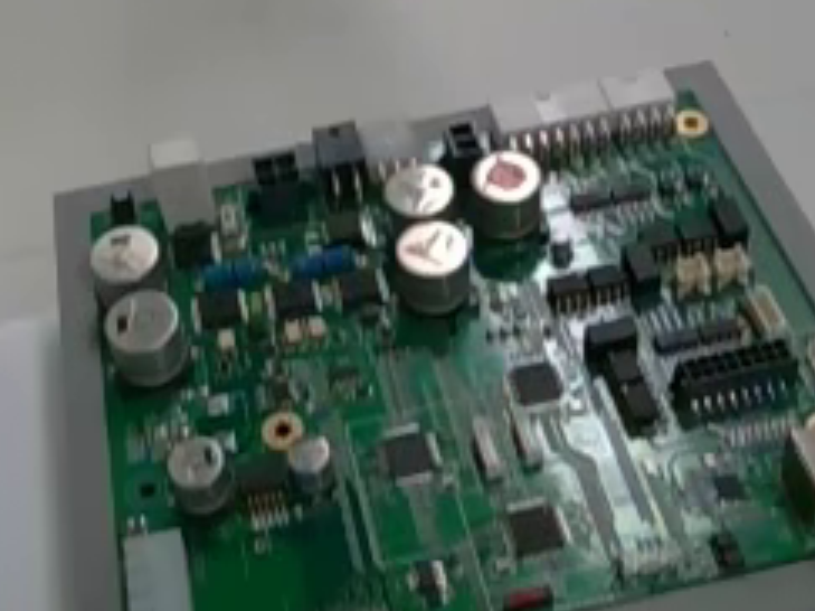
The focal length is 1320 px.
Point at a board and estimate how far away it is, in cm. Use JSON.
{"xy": [652, 374], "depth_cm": 30.4}
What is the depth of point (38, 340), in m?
0.375
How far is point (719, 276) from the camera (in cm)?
31.8
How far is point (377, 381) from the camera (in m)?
0.311
